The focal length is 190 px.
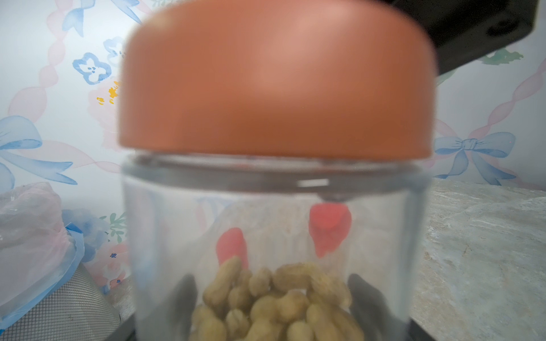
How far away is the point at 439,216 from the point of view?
41.1cm

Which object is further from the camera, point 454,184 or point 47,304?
point 454,184

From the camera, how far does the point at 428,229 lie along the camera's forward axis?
1.280ft

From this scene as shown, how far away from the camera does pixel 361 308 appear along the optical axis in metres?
0.07

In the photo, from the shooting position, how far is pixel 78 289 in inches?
11.60

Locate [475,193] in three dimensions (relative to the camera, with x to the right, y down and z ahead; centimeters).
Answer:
(47.4, 4.3, 43.9)

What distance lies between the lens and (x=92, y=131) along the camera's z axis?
441 mm

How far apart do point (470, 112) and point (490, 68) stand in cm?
9.0

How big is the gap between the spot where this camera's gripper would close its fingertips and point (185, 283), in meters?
0.10

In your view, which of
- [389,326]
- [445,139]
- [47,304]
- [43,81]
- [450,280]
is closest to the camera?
[389,326]

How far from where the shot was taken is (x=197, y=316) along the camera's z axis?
0.06m

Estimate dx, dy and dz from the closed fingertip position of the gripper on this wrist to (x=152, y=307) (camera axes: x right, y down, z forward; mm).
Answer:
(-60, 14, 3)

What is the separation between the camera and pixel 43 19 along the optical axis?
376mm

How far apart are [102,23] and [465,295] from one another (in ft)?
2.75

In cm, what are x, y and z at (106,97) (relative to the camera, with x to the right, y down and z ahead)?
(-38.4, -16.9, 45.0)

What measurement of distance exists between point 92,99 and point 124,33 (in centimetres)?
16.9

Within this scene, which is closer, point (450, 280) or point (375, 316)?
point (375, 316)

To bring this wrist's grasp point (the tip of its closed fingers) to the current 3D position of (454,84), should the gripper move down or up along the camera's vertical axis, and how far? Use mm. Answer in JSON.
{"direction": "up", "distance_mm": 254}

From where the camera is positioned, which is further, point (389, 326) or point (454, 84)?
point (454, 84)

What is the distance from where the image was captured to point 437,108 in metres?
0.50

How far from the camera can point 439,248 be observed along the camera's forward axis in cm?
35.1

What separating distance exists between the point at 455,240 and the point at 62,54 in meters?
0.85

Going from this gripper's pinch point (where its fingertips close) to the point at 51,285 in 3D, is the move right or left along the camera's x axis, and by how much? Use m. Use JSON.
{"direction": "left", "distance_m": 0.279}

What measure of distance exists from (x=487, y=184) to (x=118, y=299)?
94.5 cm

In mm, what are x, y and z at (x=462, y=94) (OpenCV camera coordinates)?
(469, -180, 463)

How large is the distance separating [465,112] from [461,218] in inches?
10.09

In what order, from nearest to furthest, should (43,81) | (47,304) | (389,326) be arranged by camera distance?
(389,326), (47,304), (43,81)
